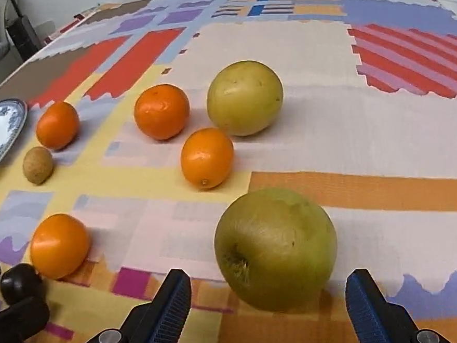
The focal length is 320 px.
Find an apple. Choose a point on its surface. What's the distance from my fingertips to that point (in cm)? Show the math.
Where the fingertips would meet: pixel (271, 277), depth ≈ 12.9 cm
Apple: pixel (276, 245), depth ≈ 10.7 cm
Ahead = object depth - fingertip depth = 10.7 - 12.9 = -2.2 cm
Right of the fingertips ≈ 0.2 cm
Down from the fingertips ≈ -1.8 cm
Distance = √(ahead² + right² + down²) = √((-2.2)² + 0.2² + (-1.8)²) = 2.8 cm
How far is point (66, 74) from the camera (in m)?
0.342
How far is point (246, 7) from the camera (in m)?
0.436
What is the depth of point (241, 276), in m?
0.118
